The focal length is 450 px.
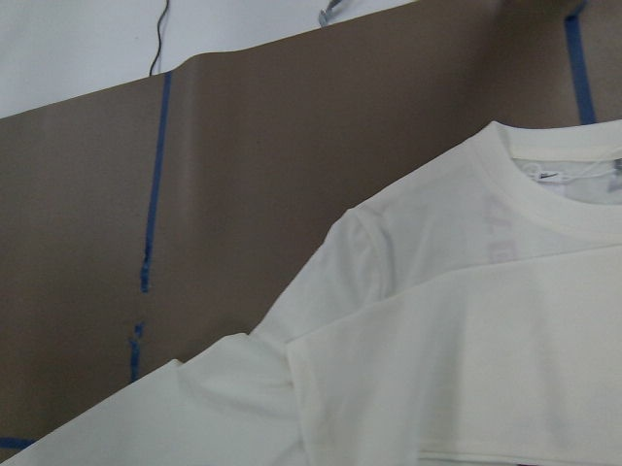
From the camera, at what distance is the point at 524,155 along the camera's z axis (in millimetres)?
343

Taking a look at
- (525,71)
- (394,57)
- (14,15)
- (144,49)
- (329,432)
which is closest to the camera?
(329,432)

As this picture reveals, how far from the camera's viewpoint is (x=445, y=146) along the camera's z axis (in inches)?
14.52

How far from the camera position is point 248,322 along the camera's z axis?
1.274ft

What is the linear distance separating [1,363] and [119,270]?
6.87 inches

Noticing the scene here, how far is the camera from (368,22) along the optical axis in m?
0.43

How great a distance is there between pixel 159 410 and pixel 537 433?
300mm

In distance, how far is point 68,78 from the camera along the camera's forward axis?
29.69 inches

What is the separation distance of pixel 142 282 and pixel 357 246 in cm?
22.0

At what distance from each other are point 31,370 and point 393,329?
38.0 centimetres

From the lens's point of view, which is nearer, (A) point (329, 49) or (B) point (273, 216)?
(B) point (273, 216)

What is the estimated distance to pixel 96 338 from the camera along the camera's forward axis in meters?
0.45

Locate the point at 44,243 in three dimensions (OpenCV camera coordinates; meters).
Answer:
(-0.306, 0.013, 0.512)

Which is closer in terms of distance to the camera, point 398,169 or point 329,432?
point 329,432

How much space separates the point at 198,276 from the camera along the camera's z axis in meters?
0.42

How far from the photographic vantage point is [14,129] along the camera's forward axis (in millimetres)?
597

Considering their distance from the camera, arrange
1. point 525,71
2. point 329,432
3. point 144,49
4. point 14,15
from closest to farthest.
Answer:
point 329,432 → point 525,71 → point 144,49 → point 14,15

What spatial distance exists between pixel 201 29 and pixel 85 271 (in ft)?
1.32

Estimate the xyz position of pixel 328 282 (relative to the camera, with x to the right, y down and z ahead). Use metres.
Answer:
(0.014, 0.042, 0.370)

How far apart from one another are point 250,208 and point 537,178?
0.24 meters

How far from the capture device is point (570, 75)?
34.7 cm

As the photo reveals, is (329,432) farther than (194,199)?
No

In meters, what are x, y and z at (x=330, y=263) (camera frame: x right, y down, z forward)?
(0.016, 0.027, 0.374)
